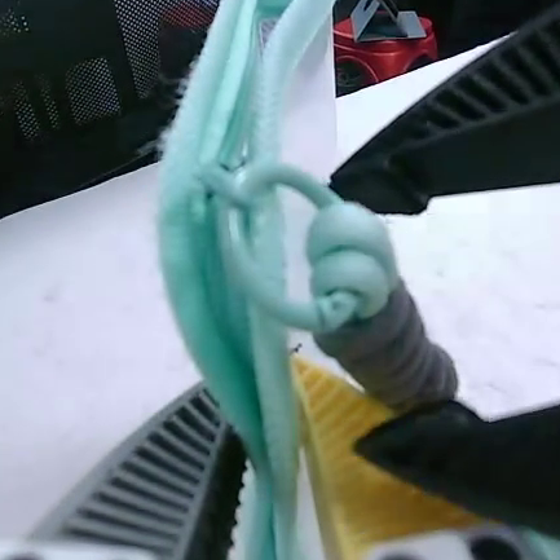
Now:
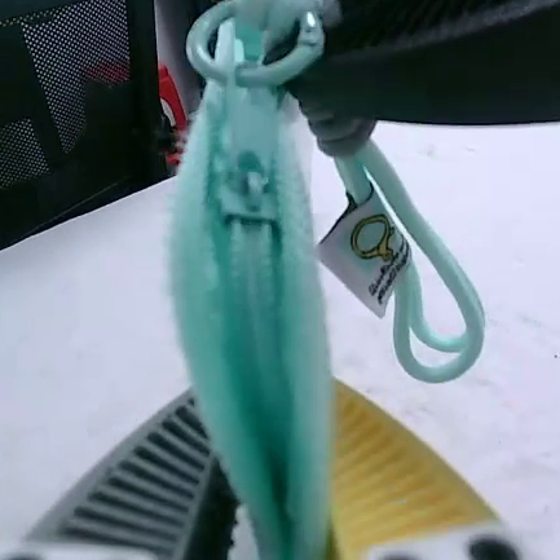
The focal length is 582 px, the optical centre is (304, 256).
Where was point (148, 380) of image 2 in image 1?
hidden
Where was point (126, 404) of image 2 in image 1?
hidden
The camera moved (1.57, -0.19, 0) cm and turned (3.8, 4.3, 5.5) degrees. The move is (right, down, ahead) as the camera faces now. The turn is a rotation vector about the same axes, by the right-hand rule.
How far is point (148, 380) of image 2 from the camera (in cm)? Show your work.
Same point in image 1: hidden, so can't triangulate
Estimated depth ≈ 34.0 cm
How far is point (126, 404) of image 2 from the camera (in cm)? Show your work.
Same point in image 1: hidden, so can't triangulate
Estimated depth ≈ 32.7 cm
